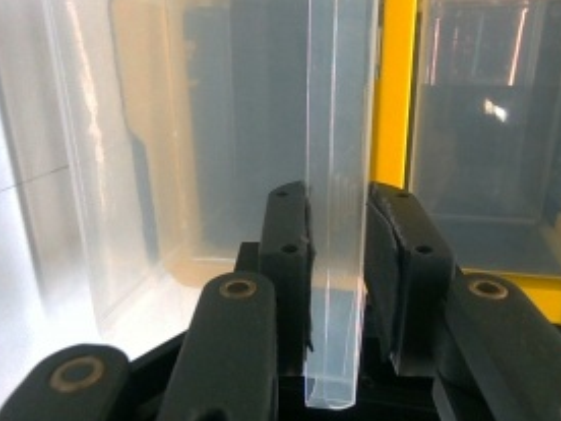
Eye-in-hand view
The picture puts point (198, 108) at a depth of 8 inches.
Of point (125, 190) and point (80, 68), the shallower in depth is point (80, 68).
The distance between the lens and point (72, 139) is 7 inches.
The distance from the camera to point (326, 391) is 4 inches.
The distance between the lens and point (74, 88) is 7 inches.
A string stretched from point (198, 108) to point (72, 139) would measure 2 inches.
